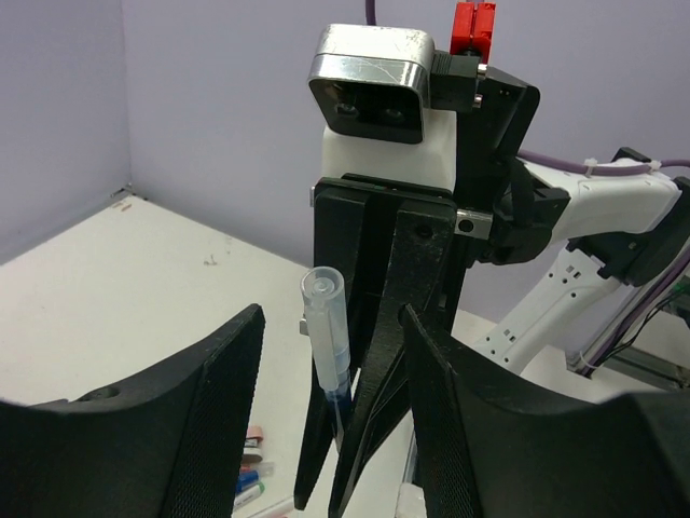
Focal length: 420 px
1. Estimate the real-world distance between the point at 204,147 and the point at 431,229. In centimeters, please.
Somewhere around 80.0 cm.
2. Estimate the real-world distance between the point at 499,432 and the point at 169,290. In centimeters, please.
Somewhere around 74.0 cm.
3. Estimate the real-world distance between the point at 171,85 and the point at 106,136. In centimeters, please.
Somewhere around 17.1 cm.
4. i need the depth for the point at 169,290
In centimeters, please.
Roughly 72.1 cm from the viewpoint.
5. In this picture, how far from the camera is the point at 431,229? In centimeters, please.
16.0 cm from the camera.
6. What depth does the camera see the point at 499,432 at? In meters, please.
0.062 m.
